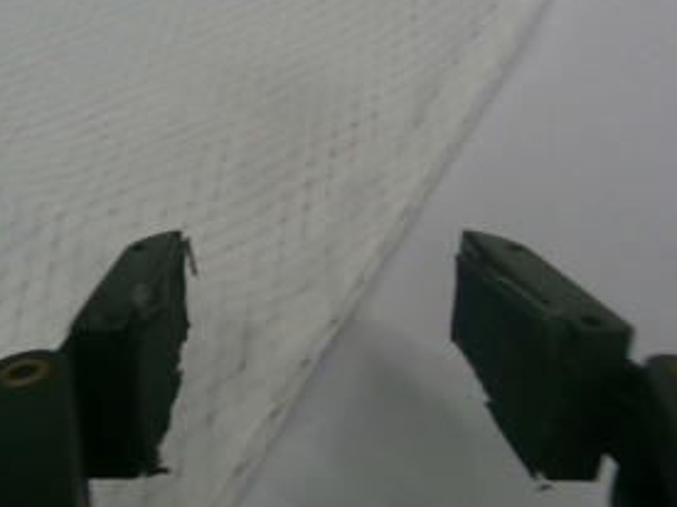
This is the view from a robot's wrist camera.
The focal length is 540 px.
Prompt: If I'm looking through this camera, how far away is the point at <262, 439>?
1: 12.4 centimetres
2: 23.5 centimetres
Response: 1

Prompt: For this image, determine the depth of the point at <97, 395>.
1: 4.3 centimetres
2: 6.7 centimetres
Response: 2

Prompt: how far away is the point at <468, 387> from the camera in this shot
1: 9.2 centimetres
2: 13.7 centimetres
Response: 2

